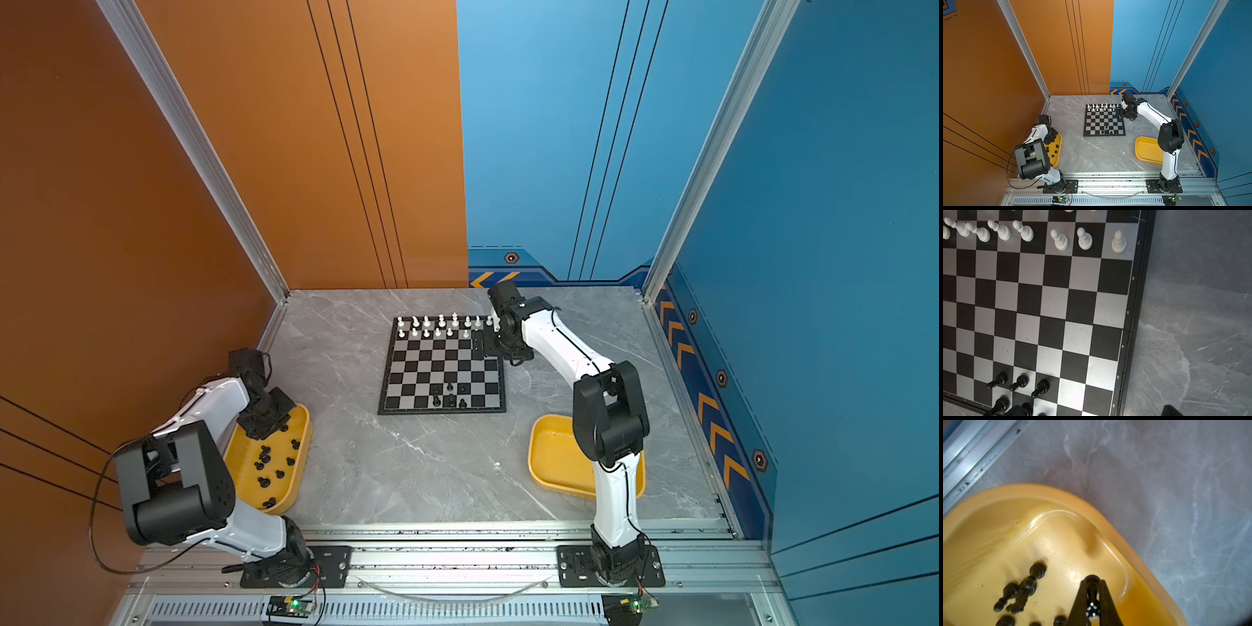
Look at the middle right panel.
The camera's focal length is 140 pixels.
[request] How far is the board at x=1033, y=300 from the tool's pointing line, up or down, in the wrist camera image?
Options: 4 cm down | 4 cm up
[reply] 4 cm up
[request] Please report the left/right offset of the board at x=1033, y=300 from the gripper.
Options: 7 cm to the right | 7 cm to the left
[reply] 7 cm to the left
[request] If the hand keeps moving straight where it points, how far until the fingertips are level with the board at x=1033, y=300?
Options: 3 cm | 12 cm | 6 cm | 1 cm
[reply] 12 cm
